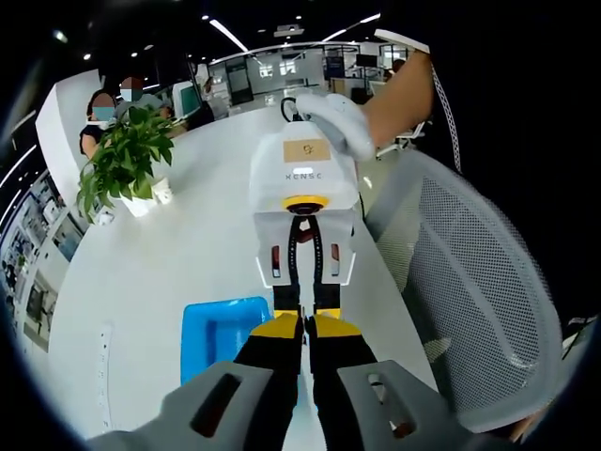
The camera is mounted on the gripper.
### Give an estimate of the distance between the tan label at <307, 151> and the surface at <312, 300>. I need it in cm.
22.4

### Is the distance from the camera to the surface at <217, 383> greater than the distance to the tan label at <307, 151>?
No.

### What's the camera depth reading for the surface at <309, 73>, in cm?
393.8

